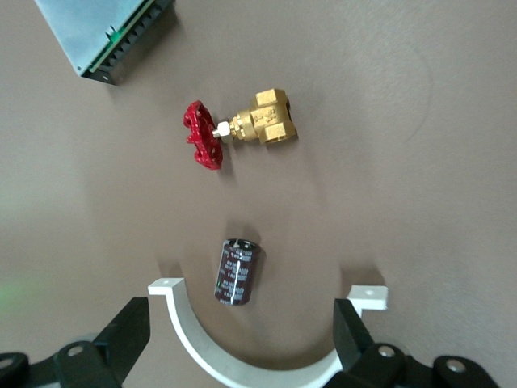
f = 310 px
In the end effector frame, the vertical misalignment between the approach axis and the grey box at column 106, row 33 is eighteen centimetres up.
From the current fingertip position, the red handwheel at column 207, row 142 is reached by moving three centimetres to the left, ten centimetres up and seven centimetres forward.
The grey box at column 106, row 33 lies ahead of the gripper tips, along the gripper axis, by nine centimetres.
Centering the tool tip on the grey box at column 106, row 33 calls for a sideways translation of eleven centimetres to the left.
